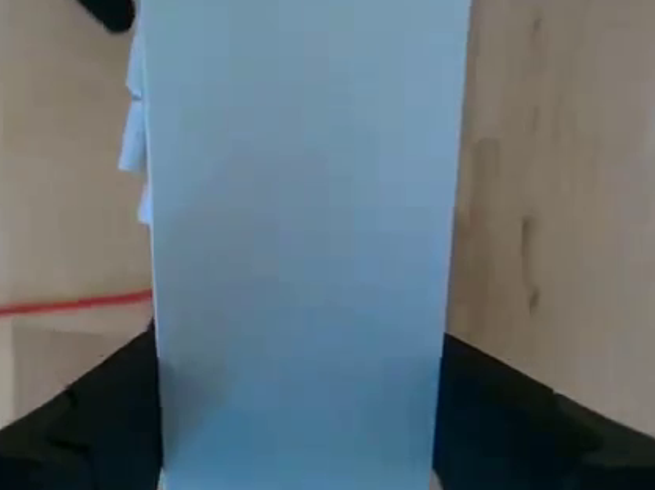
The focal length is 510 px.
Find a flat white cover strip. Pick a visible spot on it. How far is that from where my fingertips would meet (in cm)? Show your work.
Where the fingertips would meet: pixel (301, 350), depth ≈ 10.9 cm
Flat white cover strip: pixel (301, 216), depth ≈ 8.0 cm
Forward = object depth − fingertip depth = 8.0 − 10.9 = -2.9 cm
Right of the fingertips ≈ -0.3 cm
Down from the fingertips ≈ -2.6 cm
Straight-line distance = √(forward² + right² + down²) = √((-2.9)² + (-0.3)² + (-2.6)²) = 3.9 cm
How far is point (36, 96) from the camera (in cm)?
13.7
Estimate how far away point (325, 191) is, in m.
0.079
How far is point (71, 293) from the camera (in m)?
0.143
